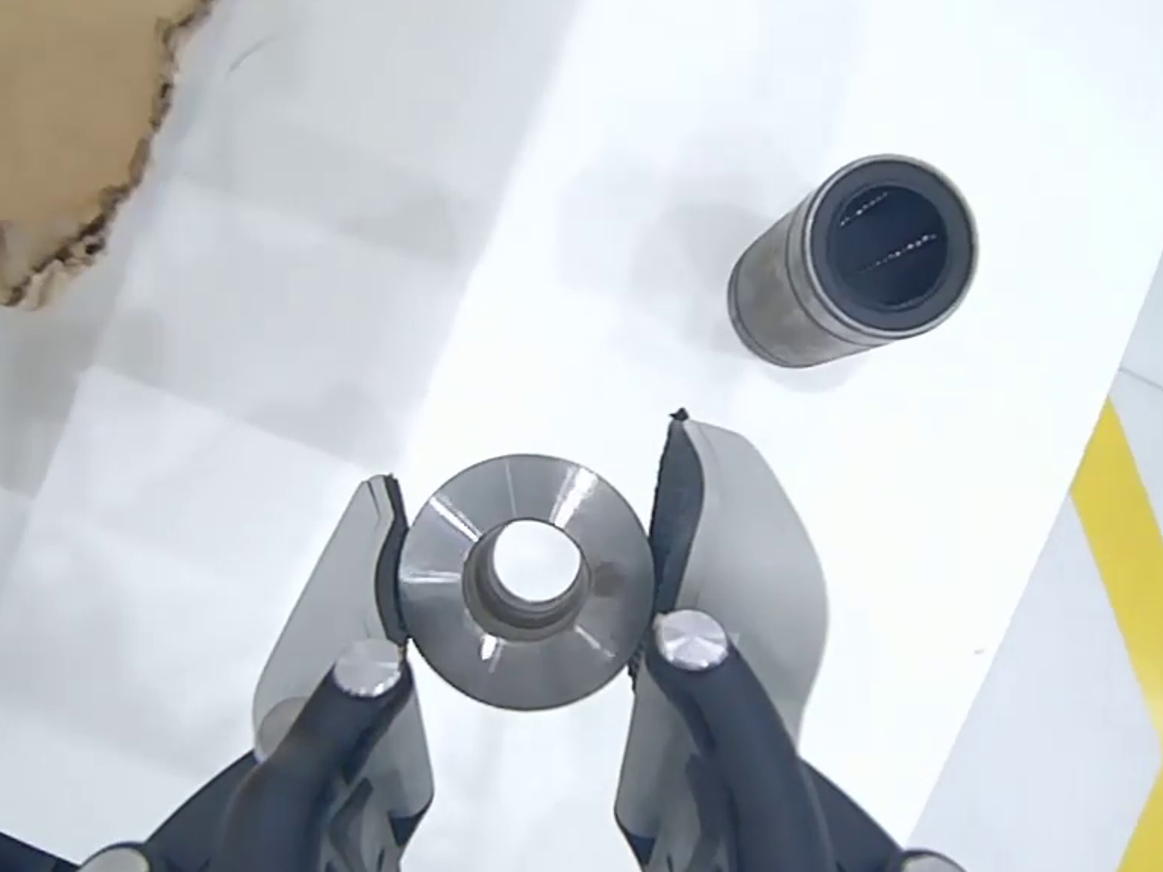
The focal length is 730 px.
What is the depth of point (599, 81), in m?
0.262
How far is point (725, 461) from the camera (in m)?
0.109
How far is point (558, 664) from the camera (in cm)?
10.3
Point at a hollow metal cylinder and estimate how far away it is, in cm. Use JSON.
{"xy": [872, 258], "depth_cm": 24.0}
